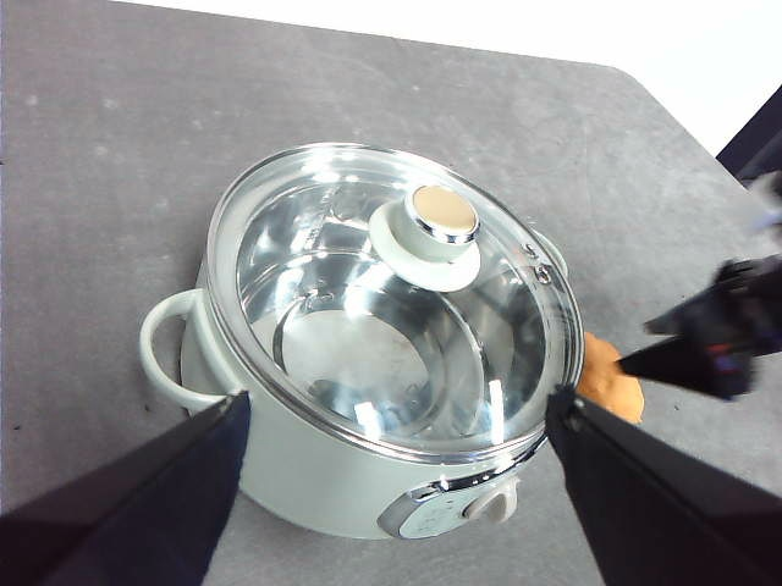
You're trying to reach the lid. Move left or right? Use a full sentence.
In the photo, the lid is found to the left of the gripper.
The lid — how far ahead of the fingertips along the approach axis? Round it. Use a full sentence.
Measured along the approach axis, the fingertips are short of the lid by 30 cm.
